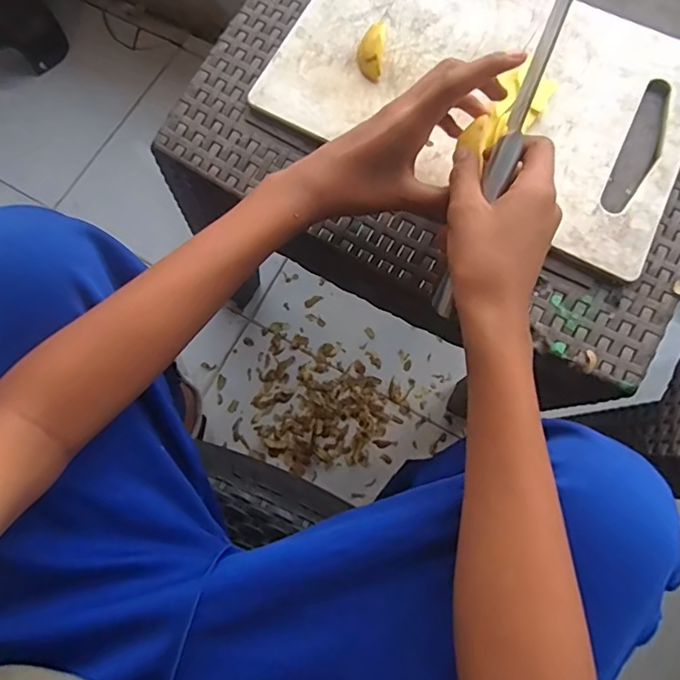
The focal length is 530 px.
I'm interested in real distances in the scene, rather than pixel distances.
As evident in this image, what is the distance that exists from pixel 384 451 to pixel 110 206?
0.684 meters

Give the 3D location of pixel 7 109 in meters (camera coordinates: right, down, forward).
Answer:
(-0.636, -0.441, 0.938)

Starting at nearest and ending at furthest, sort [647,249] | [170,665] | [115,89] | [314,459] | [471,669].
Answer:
[471,669]
[170,665]
[647,249]
[314,459]
[115,89]

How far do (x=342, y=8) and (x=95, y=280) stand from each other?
32.2 centimetres

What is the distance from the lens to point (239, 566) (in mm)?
387

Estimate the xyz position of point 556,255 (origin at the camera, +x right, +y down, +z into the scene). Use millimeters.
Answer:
(172, -70, 435)

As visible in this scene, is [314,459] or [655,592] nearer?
[655,592]

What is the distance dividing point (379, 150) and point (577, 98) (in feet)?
0.740

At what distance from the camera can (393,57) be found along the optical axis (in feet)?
1.463

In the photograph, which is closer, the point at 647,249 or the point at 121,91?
the point at 647,249

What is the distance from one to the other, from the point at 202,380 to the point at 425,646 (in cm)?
55.9

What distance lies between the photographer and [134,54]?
979 millimetres

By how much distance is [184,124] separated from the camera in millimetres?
435

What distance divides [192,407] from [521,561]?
541mm

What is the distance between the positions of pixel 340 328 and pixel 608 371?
0.498m

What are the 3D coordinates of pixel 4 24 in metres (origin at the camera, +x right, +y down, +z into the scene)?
(-0.570, -0.535, 0.814)

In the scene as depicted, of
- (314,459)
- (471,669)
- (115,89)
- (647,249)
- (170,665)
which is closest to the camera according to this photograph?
(471,669)

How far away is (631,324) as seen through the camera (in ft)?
1.410

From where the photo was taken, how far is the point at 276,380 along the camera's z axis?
0.852m

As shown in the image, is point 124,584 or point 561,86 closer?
point 124,584

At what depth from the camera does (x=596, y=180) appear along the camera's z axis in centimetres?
43.7

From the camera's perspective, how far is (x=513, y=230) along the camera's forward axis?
338mm

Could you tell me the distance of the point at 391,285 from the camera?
432 mm
